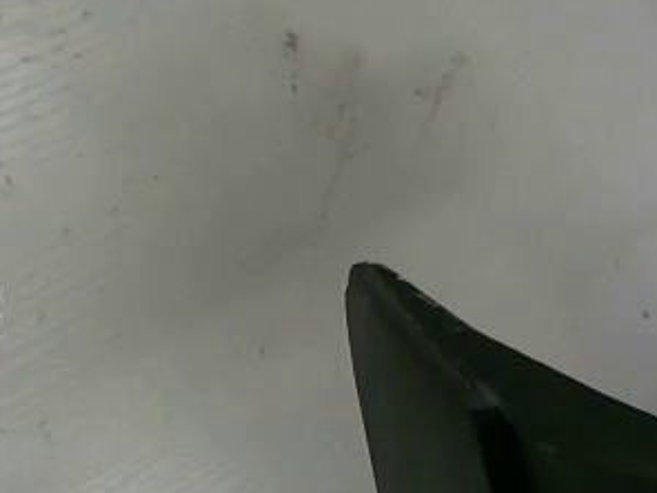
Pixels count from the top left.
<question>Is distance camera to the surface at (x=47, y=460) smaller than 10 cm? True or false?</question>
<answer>False</answer>
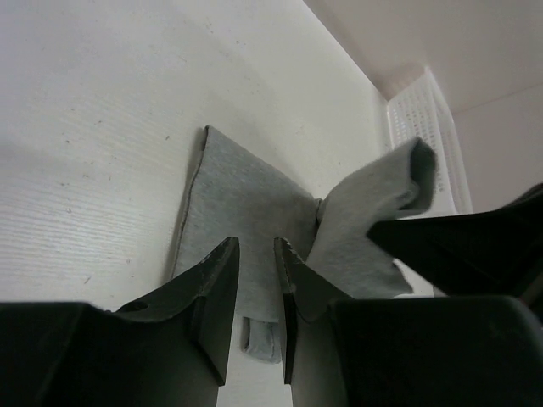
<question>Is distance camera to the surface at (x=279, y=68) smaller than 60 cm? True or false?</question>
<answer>True</answer>
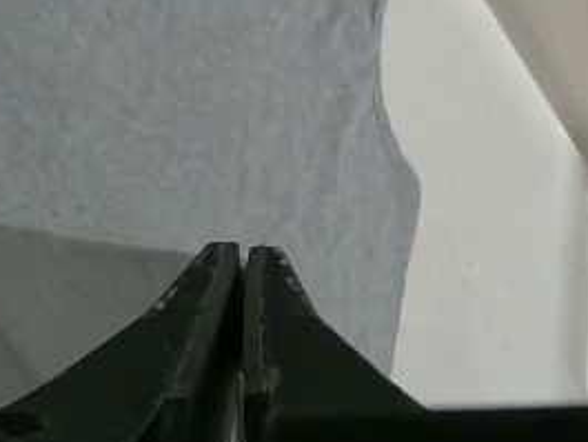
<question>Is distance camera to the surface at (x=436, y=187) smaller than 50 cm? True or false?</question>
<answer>False</answer>
